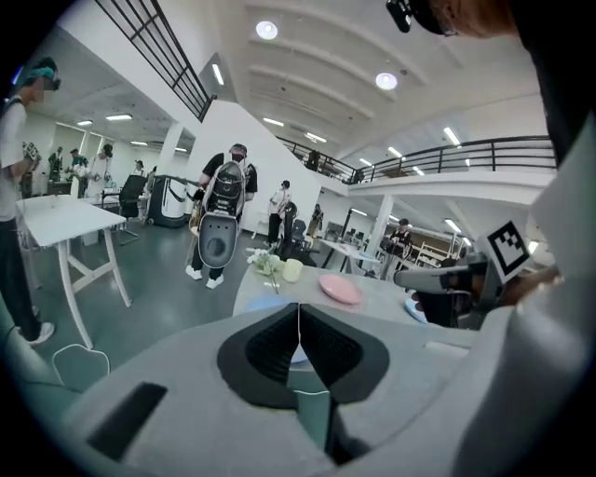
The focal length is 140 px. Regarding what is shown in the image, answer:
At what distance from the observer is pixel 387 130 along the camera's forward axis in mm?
3971

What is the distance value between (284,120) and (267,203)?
613.0 cm

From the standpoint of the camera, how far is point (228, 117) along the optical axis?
3.033 metres

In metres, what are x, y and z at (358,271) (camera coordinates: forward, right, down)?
(1.501, 0.688, 0.434)

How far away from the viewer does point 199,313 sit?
100.8cm

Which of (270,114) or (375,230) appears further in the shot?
(270,114)

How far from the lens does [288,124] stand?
673.6 cm

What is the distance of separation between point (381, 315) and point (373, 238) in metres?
3.775

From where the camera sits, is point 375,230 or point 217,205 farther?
point 375,230

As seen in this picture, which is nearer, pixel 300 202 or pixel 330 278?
pixel 330 278

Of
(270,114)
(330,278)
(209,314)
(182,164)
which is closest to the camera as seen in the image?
(330,278)

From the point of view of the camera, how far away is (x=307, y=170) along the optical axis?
155.53 inches

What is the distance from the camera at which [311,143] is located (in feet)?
25.204

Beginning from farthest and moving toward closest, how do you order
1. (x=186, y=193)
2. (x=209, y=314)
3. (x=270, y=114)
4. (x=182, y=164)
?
(x=270, y=114)
(x=182, y=164)
(x=186, y=193)
(x=209, y=314)

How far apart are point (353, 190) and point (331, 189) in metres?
0.936

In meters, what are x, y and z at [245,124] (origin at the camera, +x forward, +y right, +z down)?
(3.190, -1.450, -3.035)

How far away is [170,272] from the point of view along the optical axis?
4.256 feet

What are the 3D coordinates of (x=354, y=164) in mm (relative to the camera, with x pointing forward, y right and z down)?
(7794, 3476, -4257)

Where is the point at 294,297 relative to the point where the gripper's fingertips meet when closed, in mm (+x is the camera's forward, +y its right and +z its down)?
(434, -20, 208)

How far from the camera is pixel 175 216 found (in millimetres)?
2406

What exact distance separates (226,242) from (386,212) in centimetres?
406.6

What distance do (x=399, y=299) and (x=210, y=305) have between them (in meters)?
1.596

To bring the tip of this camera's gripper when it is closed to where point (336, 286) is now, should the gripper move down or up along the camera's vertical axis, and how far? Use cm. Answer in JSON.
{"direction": "down", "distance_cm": 24.1}

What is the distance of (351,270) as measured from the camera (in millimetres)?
1259

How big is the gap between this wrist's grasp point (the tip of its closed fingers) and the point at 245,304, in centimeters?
40.5

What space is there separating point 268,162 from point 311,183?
1380 millimetres

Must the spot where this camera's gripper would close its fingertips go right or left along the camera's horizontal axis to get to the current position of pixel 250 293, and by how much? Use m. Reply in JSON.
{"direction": "left", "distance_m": 0.186}
